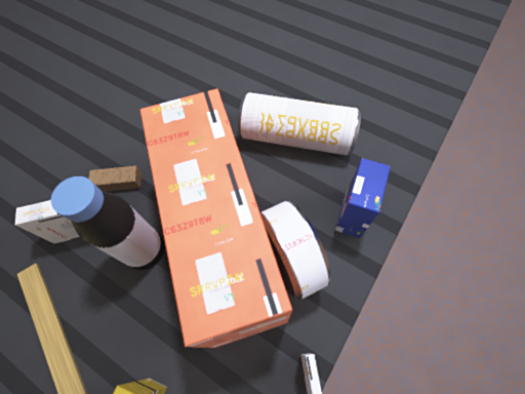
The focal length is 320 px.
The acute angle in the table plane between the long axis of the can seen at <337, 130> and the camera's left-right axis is 13°.
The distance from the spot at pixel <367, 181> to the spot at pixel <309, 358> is 15.7 centimeters.
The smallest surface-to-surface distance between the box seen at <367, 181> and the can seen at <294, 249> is 4.1 centimeters.
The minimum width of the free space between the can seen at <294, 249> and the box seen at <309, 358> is 4.3 centimeters.
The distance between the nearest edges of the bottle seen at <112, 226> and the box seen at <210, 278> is 2.8 centimeters.
